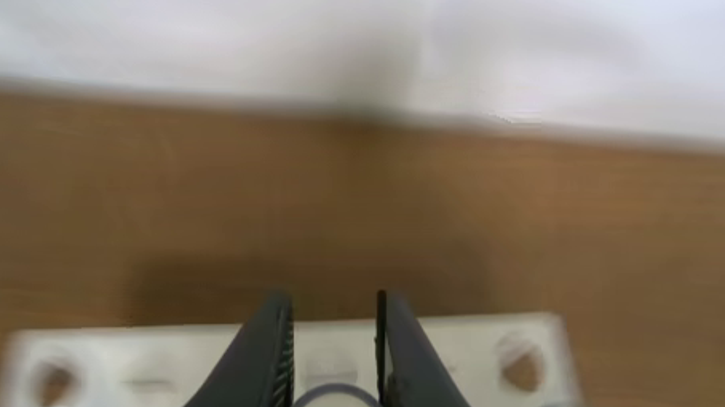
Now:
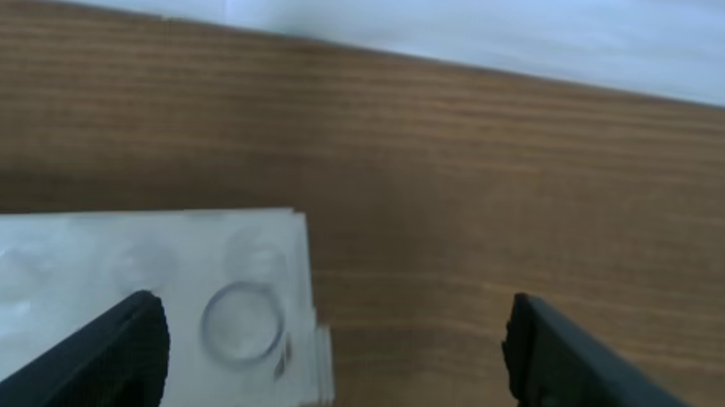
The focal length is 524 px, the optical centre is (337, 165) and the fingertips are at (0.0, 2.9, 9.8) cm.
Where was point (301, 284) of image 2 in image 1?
[569, 384]
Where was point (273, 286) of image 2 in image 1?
[545, 386]
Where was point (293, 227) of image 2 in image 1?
[552, 330]
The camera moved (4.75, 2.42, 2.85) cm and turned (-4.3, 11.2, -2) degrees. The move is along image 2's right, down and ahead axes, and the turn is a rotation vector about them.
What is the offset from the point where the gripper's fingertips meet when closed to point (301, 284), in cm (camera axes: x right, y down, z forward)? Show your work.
Same point in image 1: (569, 384)
Lens distortion: small
Without the rotation = (569, 384) rotated by (4.3, -11.2, 2) degrees = (444, 333)
Disparity in x = 444 - 301 = 143 px
Pixels from centre = 444 - 337 = 107 px
Depth = (focal length * move right - pixels from centre * move ahead) / disparity = (524 * 4.75 - 107 * 2.85) / 143 = (2489 - 304.95) / 143 = 2184.05 / 143 = 15.3 cm
Right of the camera = (x - centre x) * depth / focal length = (301 - 337) * 15.3 / 524 = -1.1 cm
Down from the camera = (y - centre y) * depth / focal length = (284 - 165) * 15.3 / 524 = 3.5 cm
From the fingertips = (right, down, depth) - fingertips = (-1.1, 3.5, 15.3) - (0.0, 2.9, 9.8) = (-1.1, 0.6, 5.5) cm
If I closed now, would that point be between the fingertips? no
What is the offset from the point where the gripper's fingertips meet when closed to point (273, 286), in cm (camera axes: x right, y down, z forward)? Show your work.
Same point in image 1: (545, 386)
Lens distortion: small
Without the rotation = (545, 386) rotated by (4.3, -11.2, 2) degrees = (423, 336)
Disparity in x = 423 - 273 = 150 px
Pixels from centre = 423 - 337 = 86 px
Depth = (focal length * move right - pixels from centre * move ahead) / disparity = (524 * 4.75 - 86 * 2.85) / 150 = (2489 - 245.1) / 150 = 2243.9 / 150 = 15.0 cm
Right of the camera = (x - centre x) * depth / focal length = (273 - 337) * 15.0 / 524 = -1.8 cm
Down from the camera = (y - centre y) * depth / focal length = (286 - 165) * 15.0 / 524 = 3.5 cm
From the fingertips = (right, down, depth) - fingertips = (-1.8, 3.5, 15.0) - (0.0, 2.9, 9.8) = (-1.8, 0.6, 5.2) cm
If I closed now, would that point be between the fingertips? no
